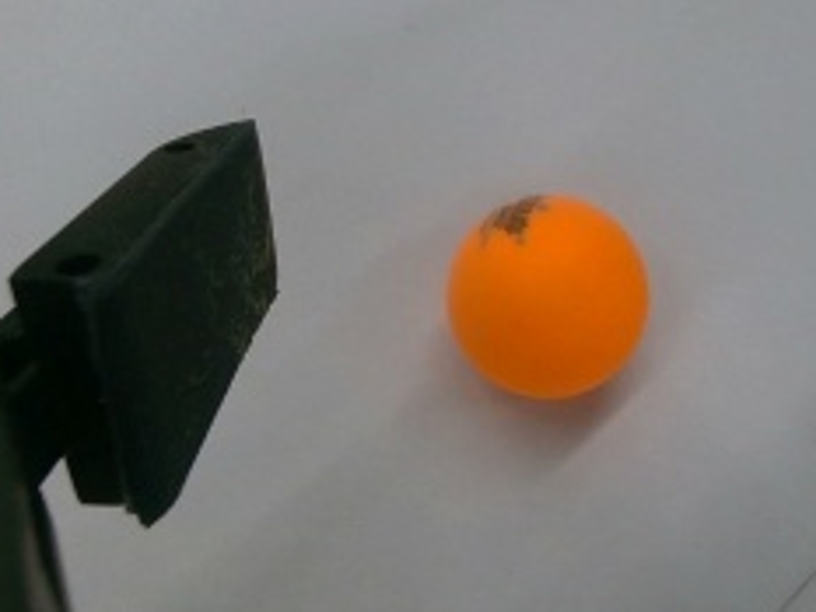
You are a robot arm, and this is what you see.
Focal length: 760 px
- Planning a pinch grasp on the orange ball located at (x=551, y=292): how wide is it?
A: 3.7cm
B: 5.5cm
- A
- what depth is the orange ball located at (x=551, y=292) at
A: 22.7cm
B: 13.4cm
C: 7.9cm
- B
